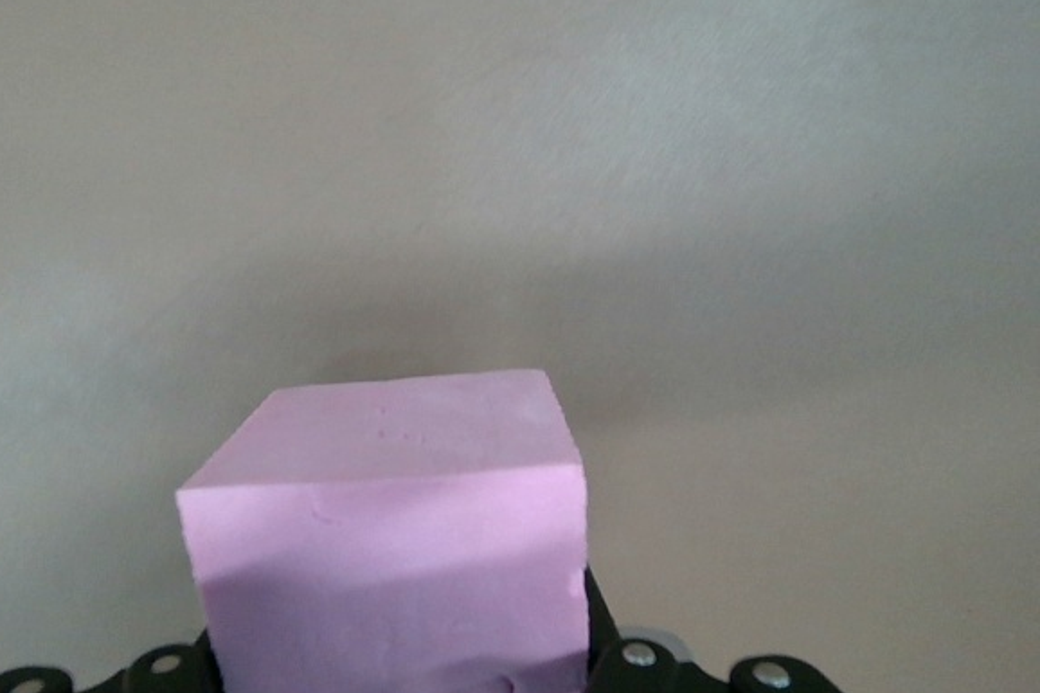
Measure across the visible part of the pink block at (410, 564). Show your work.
Actual size ≈ 6.3 cm
Edge pixels: (194, 567), (586, 562)
Size in pixels = sqrt((586 - 194)^2 + (567 - 562)^2) = 392 px
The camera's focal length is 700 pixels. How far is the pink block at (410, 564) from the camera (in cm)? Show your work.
Distance from the camera = focal length * actual size / size in pixels = 700 * 6.3 / 392 = 11.2 cm
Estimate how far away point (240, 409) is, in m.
0.270
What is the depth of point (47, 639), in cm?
28.7
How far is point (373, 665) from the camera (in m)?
0.114
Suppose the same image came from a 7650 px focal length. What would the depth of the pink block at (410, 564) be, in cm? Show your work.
Distance from the camera = focal length * actual size / size in pixels = 7650 * 6.3 / 392 = 122.9 cm
